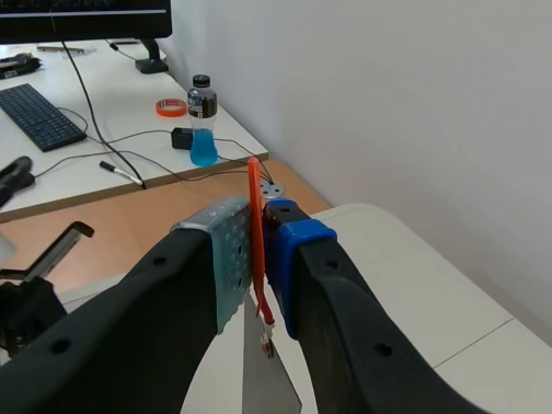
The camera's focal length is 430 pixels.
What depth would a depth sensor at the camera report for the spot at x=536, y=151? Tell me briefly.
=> The camera is 56.4 centimetres from the spot at x=536, y=151.
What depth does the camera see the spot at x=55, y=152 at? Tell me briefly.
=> 107.6 centimetres, roughly.
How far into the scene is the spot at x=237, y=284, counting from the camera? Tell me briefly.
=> 11.9 centimetres from the camera.
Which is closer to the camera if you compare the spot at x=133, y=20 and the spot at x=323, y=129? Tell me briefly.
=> The spot at x=323, y=129 sits closer.
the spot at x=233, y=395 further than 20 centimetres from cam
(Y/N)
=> Y
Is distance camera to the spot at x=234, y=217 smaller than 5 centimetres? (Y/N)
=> N
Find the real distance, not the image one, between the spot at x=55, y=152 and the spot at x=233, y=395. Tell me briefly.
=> ~88.7 centimetres
